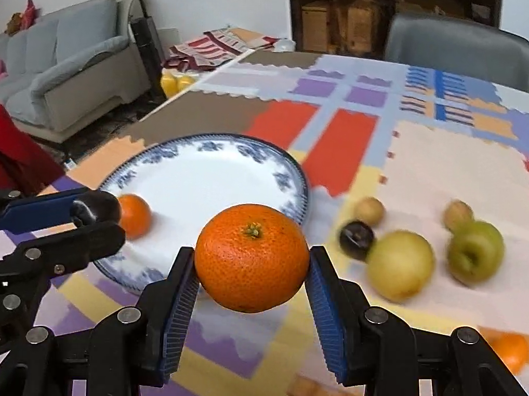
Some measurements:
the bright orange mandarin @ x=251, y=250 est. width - 39 mm
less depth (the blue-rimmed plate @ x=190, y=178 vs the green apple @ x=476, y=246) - The green apple
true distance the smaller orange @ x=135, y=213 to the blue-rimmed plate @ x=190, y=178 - 86 mm
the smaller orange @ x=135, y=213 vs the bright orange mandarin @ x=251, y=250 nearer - The bright orange mandarin
